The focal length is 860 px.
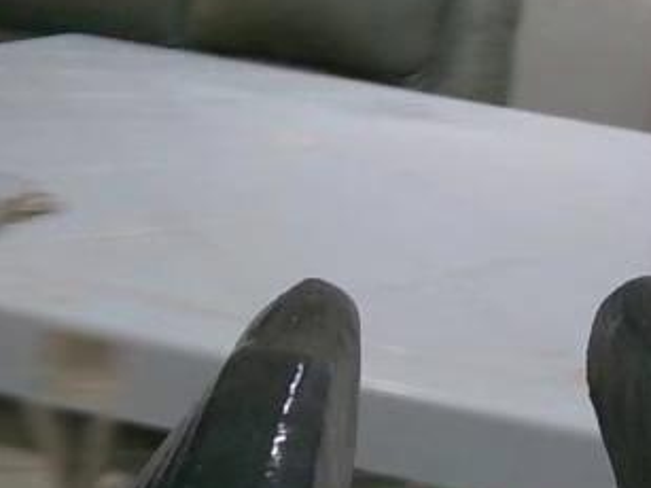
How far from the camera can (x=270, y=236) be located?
0.470 metres

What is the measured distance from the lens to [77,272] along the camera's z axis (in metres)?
0.388

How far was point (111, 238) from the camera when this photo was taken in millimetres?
434

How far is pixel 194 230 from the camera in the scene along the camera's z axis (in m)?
0.466

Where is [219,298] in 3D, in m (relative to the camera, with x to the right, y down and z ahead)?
(-0.045, 0.023, 0.380)

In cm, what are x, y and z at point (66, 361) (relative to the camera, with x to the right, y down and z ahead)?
(-9.8, 4.5, 34.1)

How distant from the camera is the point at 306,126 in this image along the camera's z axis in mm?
776

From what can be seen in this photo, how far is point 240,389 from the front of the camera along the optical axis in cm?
7.2

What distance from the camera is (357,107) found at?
0.882m

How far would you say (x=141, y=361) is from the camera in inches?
13.23

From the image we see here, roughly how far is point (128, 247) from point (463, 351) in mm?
173

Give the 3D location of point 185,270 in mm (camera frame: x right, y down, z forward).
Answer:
(-64, 12, 406)

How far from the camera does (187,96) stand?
2.718 feet
